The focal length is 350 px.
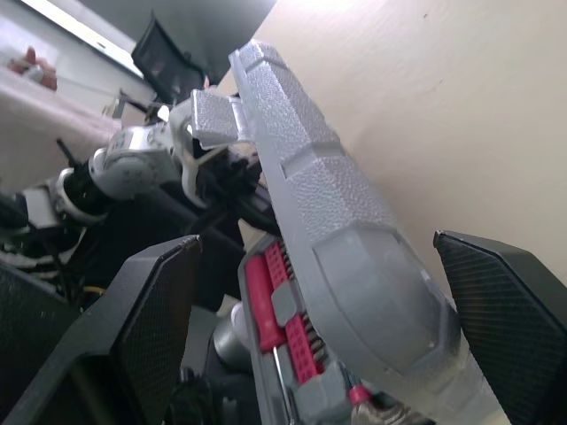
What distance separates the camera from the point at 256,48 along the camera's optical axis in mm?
216

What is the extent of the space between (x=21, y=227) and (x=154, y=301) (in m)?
0.335

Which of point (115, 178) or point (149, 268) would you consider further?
point (115, 178)

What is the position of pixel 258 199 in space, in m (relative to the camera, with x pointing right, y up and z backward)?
(-0.022, 0.011, -0.286)

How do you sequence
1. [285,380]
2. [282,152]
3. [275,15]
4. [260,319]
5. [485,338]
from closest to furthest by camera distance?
[485,338], [282,152], [285,380], [260,319], [275,15]

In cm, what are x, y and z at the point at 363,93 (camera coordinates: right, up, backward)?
(7.4, 11.2, -32.7)

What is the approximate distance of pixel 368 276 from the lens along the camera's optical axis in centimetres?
8.8

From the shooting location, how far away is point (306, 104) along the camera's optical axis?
0.578 feet

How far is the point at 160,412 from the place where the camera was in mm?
68

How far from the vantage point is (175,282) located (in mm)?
80

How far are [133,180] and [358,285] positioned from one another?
31.2 cm

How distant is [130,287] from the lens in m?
0.066

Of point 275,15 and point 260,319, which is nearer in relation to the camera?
point 260,319

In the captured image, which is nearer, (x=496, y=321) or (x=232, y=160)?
(x=496, y=321)

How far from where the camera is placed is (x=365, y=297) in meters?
0.087

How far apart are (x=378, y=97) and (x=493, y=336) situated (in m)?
0.269

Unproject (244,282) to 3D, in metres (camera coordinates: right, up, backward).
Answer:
(-0.037, -0.062, -0.311)

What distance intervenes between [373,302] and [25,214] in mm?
359

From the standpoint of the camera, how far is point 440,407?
0.343ft

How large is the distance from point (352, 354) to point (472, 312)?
31 mm

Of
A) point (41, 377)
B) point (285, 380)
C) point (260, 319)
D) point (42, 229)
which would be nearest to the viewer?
point (41, 377)

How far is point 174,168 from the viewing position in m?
0.340

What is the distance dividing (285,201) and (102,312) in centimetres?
8.1
